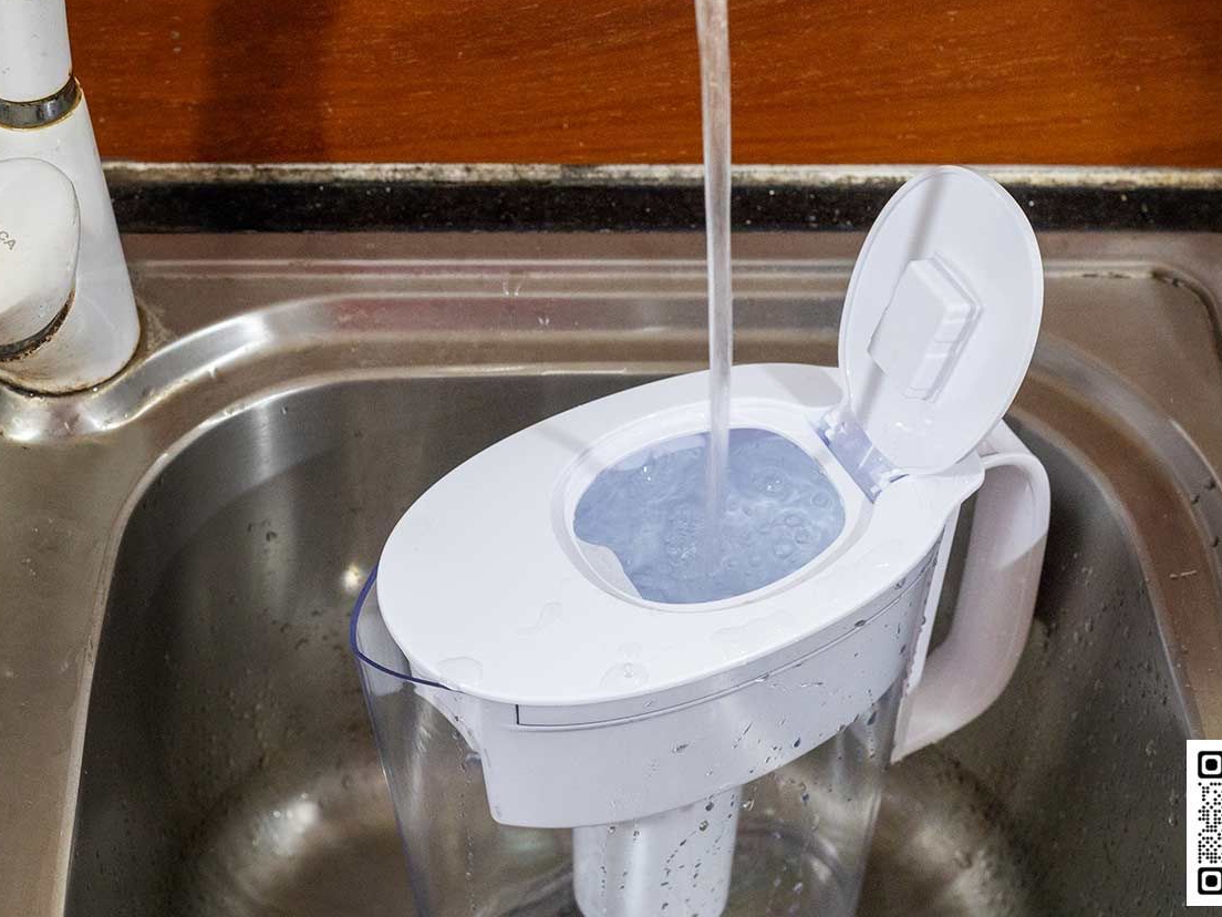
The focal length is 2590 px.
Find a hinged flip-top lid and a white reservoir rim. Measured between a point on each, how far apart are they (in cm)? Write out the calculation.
Hinged flip-top lid: pixel (939, 320), depth: about 79.2 cm
White reservoir rim: pixel (602, 638), depth: about 75.4 cm
Offset across the image: about 14.0 cm
Depth offset = 79.2 - 75.4 = 3.8 cm
Distance = sqrt(offset across the image^2 + depth offset^2) = sqrt(14.0^2 + 3.8^2) = 14.5 cm
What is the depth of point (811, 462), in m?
0.822
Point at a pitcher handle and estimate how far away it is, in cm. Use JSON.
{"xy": [985, 597], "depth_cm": 87.8}
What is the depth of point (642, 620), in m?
0.759
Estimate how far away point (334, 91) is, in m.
0.983
